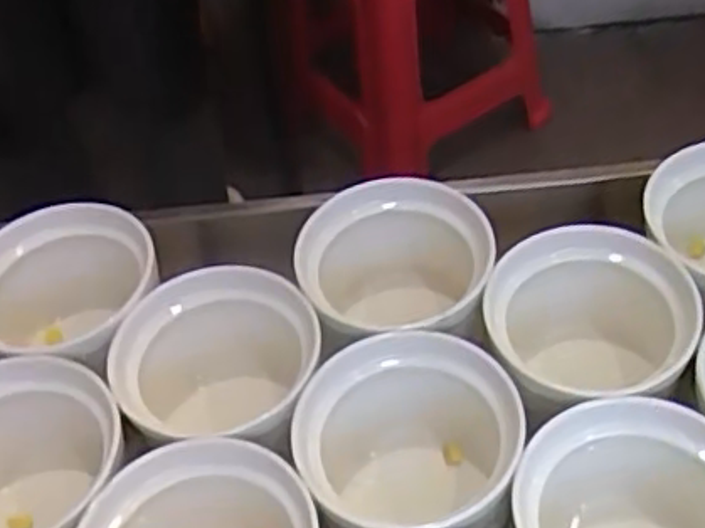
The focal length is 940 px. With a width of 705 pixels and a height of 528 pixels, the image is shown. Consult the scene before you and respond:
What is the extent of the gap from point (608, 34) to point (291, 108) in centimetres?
67.2

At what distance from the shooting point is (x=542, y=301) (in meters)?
0.471

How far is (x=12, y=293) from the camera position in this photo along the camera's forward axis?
20.06 inches

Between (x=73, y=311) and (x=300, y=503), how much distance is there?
7.95 inches

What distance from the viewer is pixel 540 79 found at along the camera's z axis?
5.271 feet

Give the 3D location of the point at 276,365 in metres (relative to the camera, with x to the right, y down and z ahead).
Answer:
(-0.039, 0.053, 0.492)

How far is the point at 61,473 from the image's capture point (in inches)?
18.58

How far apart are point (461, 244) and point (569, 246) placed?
69mm

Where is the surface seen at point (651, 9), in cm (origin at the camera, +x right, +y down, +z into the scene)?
(58.2, -49.5, 179.8)

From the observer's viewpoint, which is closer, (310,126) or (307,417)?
(307,417)

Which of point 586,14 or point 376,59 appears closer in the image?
point 376,59

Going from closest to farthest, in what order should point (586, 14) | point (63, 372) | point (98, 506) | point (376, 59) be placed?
point (98, 506), point (63, 372), point (376, 59), point (586, 14)

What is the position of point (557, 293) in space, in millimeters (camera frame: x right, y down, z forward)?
(103, 15, 469)

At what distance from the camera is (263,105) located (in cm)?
142.7

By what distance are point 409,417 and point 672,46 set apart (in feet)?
4.658

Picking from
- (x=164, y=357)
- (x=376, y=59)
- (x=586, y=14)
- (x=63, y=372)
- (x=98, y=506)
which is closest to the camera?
(x=98, y=506)

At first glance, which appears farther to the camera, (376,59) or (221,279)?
(376,59)

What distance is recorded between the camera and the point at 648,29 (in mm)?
1737

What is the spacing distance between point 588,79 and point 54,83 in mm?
951

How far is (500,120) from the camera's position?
1.566 metres

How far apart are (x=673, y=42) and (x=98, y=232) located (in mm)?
1441

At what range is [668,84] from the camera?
1.617 meters

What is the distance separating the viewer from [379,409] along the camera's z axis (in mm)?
452
